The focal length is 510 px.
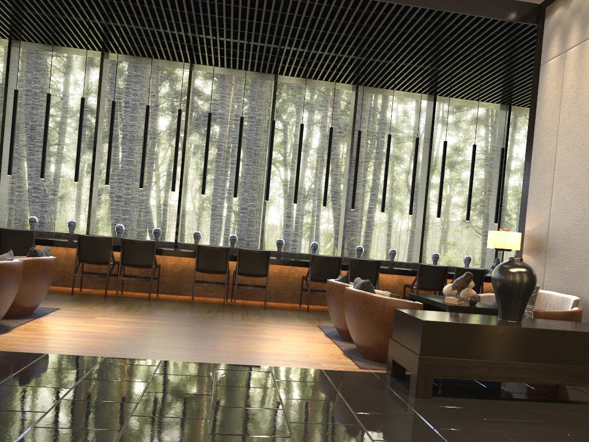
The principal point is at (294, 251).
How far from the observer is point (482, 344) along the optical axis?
135 inches

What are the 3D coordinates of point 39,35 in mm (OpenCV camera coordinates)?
(-4114, -3477, 8230)

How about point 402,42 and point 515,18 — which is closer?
point 515,18

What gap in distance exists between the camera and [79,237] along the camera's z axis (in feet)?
22.6

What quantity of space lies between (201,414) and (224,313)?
3693 mm

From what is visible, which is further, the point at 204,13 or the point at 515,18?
the point at 204,13

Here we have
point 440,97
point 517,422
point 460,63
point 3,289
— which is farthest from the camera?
point 440,97

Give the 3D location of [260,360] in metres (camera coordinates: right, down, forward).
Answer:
(-0.27, 0.87, 4.06)

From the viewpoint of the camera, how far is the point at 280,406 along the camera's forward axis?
2.94m

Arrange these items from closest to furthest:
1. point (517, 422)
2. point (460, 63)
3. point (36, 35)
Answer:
point (517, 422) < point (460, 63) < point (36, 35)

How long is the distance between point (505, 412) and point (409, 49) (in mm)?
5824

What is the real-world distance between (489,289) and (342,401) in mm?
6078

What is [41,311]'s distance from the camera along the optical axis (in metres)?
5.40

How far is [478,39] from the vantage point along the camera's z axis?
277 inches

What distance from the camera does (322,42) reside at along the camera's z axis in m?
7.50

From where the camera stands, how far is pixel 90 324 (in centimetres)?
490

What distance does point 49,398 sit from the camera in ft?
8.98

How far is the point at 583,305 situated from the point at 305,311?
11.6ft

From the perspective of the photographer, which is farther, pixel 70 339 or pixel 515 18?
pixel 515 18

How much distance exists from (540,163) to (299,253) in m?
4.46

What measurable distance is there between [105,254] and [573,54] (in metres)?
6.22

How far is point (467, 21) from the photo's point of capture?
6469 mm

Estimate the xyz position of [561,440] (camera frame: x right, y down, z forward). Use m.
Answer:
(1.46, 1.04, 2.79)
